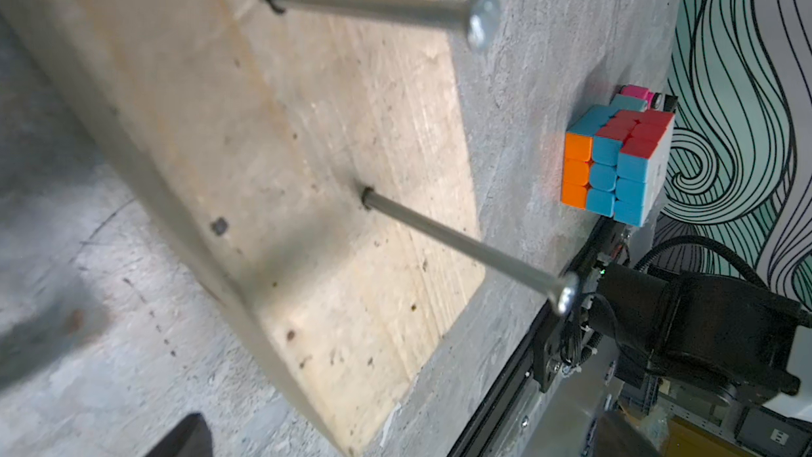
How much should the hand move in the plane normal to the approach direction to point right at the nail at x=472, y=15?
0.008 m to the right, 0.081 m up.

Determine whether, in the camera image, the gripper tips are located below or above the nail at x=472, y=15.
Below.

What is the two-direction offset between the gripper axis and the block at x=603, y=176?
0.137 m to the right, 0.045 m down.

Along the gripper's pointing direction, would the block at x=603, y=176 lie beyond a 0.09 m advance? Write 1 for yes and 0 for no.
1

